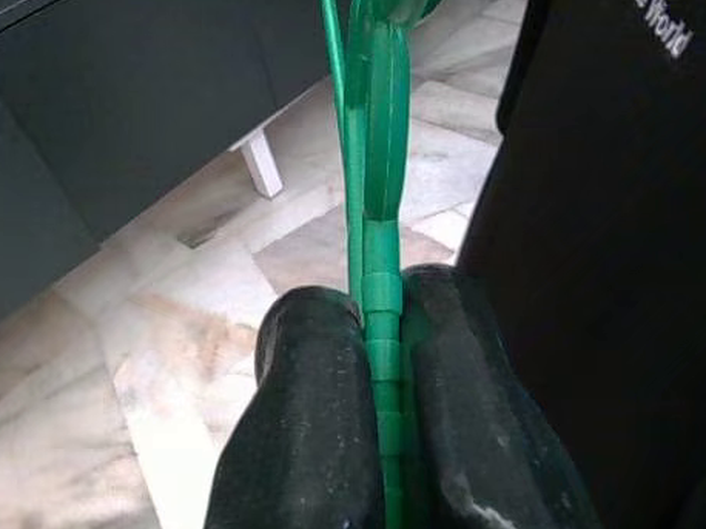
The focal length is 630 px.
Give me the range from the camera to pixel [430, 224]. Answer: The camera is 111.6 centimeters from pixel [430, 224].
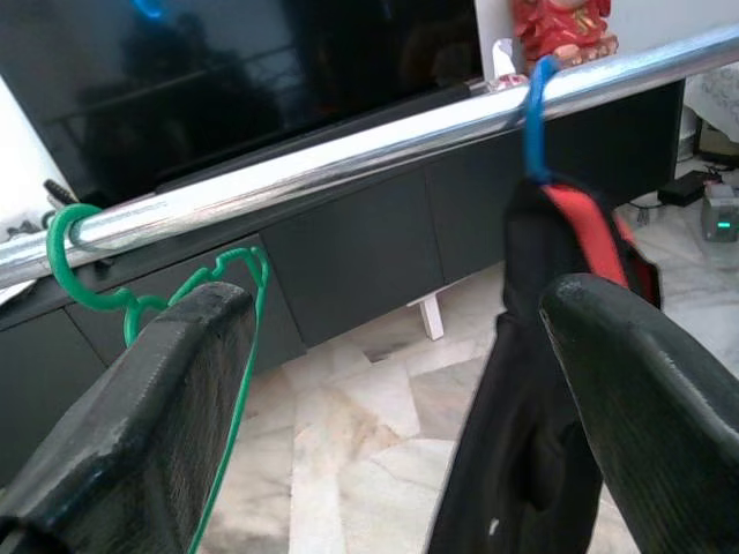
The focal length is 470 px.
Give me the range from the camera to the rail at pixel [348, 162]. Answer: The camera is 23.5 centimeters from the rail at pixel [348, 162].
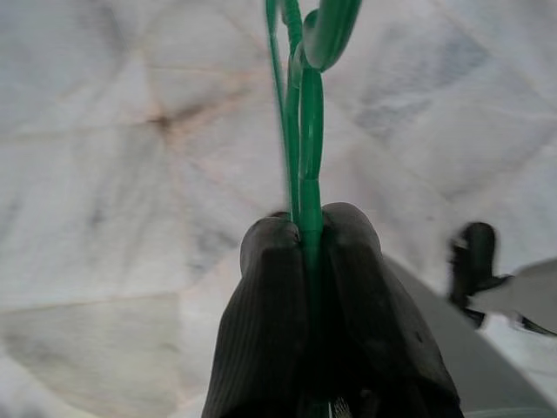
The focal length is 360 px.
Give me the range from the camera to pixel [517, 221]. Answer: The camera is 63.6 centimeters from pixel [517, 221].
